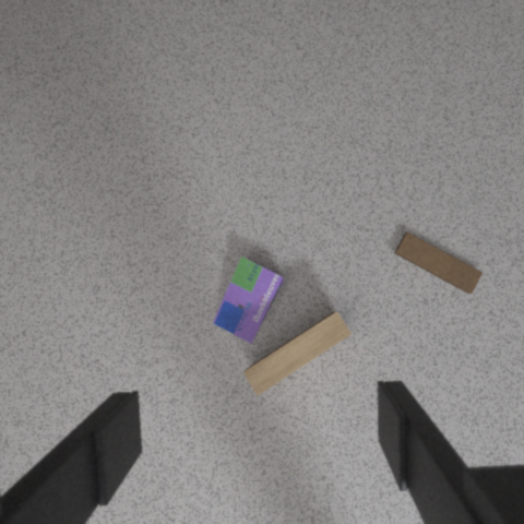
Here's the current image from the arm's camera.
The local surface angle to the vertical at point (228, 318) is 69 deg.
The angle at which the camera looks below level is 80 deg.
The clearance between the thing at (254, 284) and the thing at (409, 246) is 133 millimetres.
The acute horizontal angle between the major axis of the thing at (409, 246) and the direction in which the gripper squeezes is 32 deg.
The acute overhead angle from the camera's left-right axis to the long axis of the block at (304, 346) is 32 deg.
